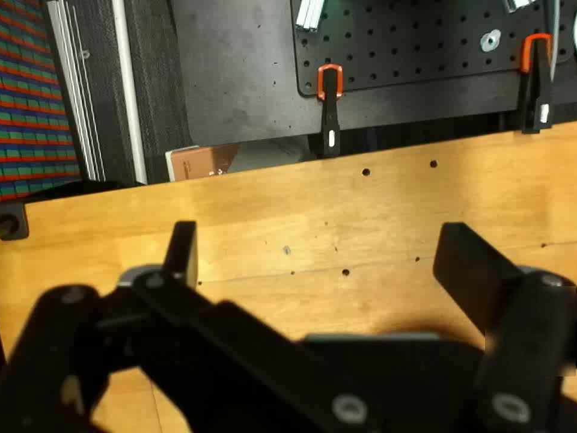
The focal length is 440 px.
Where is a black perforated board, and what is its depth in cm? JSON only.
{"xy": [401, 41], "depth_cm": 54.3}
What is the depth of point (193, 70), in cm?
59.0
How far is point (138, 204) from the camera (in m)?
0.617
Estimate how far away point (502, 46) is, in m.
0.525
